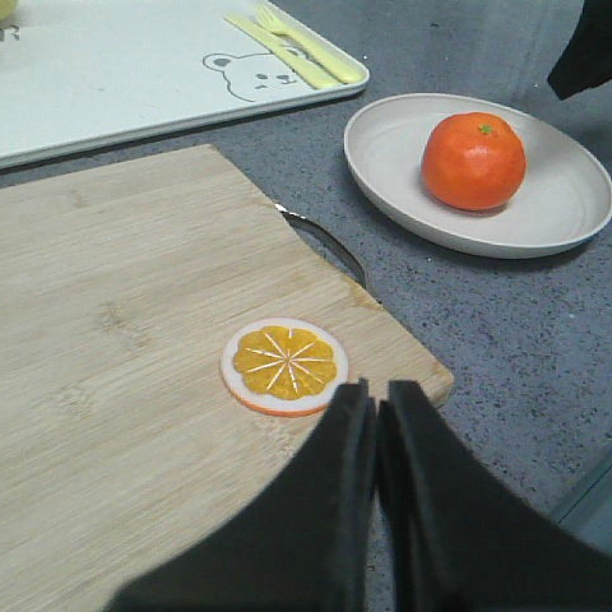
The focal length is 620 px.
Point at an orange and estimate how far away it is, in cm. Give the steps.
Pixel: (473, 162)
Edges: (422, 161), (525, 161)
Size in pixels = 525 - 422 = 103 px
Physical size ~ 7.1 cm
Depth = focal length * physical size / size in pixels = 620 * 7.1 / 103 = 42.7 cm
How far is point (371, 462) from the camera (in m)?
0.109
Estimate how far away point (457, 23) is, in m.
0.749
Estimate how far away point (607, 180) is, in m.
0.461
